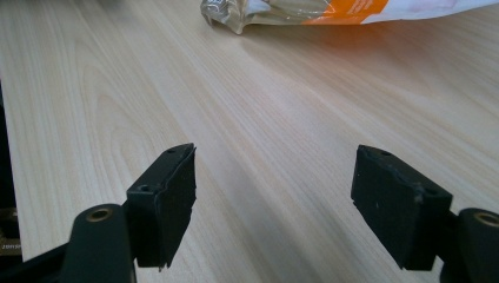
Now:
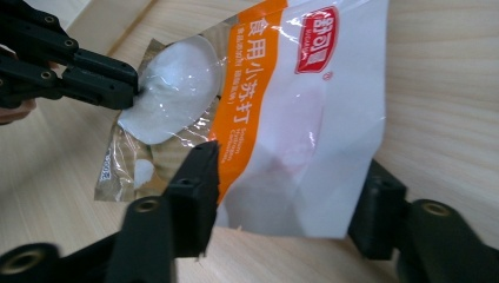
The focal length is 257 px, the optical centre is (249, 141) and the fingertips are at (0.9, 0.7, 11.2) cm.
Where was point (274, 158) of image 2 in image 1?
[412, 8]
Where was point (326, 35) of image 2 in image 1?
out of view
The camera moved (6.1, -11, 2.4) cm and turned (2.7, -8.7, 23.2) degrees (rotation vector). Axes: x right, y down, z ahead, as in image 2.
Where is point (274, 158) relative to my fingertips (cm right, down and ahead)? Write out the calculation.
Same point in image 1: (412, 8)
Lens distortion: small
Without the rotation = (412, 8) rotated by (-2.7, 8.7, -23.2) degrees = (394, -53)
Disparity in y = -53 - 158 = -211 px
Pixels from centre = -53 - 141 = -194 px
Depth = (focal length * move down - pixels from centre * move ahead) / disparity = (257 * (-11) - (-194) * 2.4) / (-211) = (-2827 - (-465.6)) / (-211) = -2361.4 / (-211) = 11.2 cm
Right of the camera = (x - centre x) * depth / focal length = (274 - 249) * 11.2 / 257 = 1.1 cm
Down from the camera = (y - centre y) * depth / focal length = (158 - 141) * 11.2 / 257 = 0.7 cm
Offset = (right, down, depth) - fingertips = (1.1, 0.7, 11.2) - (0.9, 0.7, 11.2) = (0.2, 0.0, 0.0) cm
Would closing now pinch that exact spot? yes
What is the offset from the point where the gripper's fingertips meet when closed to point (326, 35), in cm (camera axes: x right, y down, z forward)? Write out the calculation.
Same point in image 1: out of view, so can't triangulate
Depth by eye ≈ 13.0 cm
Right of the camera = (x - centre x) * depth / focal length = (326 - 249) * 13.0 / 257 = 3.9 cm
Down from the camera = (y - centre y) * depth / focal length = (35 - 141) * 13.0 / 257 = -5.4 cm
Offset = (right, down, depth) - fingertips = (3.9, -5.4, 13.0) - (0.9, 0.7, 11.2) = (3.0, -6.1, 1.8) cm
Would closing now pinch that exact spot? no
